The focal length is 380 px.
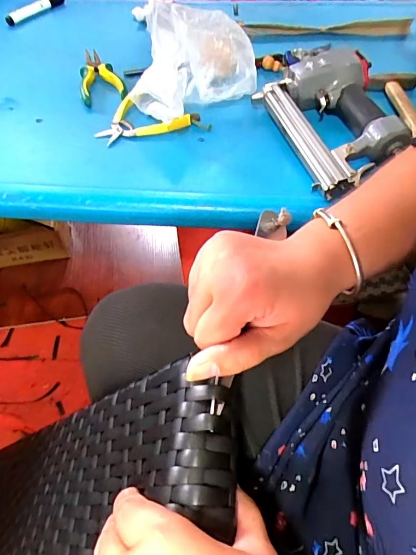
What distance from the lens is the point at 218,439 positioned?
217 mm

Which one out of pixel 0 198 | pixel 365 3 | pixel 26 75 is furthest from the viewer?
pixel 365 3

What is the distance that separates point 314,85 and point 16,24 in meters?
0.609

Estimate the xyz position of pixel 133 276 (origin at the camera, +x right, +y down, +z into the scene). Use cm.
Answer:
(-20.1, -0.3, 102.6)

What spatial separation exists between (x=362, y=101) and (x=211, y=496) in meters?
0.522

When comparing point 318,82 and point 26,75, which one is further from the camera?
point 26,75

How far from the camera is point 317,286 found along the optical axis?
0.760 feet

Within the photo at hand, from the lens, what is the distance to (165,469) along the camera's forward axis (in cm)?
21.4

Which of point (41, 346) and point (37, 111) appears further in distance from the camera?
point (41, 346)

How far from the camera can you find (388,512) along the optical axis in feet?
0.562

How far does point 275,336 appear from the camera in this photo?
0.224m

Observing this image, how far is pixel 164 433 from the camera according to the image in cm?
23.3

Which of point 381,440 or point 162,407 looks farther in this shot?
point 162,407

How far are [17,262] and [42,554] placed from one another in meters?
0.819

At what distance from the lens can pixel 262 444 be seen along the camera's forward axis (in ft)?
1.000

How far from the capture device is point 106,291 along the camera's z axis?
970 mm

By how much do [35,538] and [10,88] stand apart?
2.034 ft

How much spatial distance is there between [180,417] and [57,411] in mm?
698

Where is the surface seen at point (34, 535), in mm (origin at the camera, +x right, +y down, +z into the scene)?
(-161, 239, 355)

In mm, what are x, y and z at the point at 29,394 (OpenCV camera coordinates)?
(-390, 256, 835)

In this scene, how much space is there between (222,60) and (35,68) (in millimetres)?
346

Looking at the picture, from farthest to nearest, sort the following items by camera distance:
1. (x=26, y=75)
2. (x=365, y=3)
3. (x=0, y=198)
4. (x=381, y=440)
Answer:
(x=365, y=3) > (x=26, y=75) > (x=0, y=198) > (x=381, y=440)

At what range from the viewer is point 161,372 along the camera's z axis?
264 millimetres
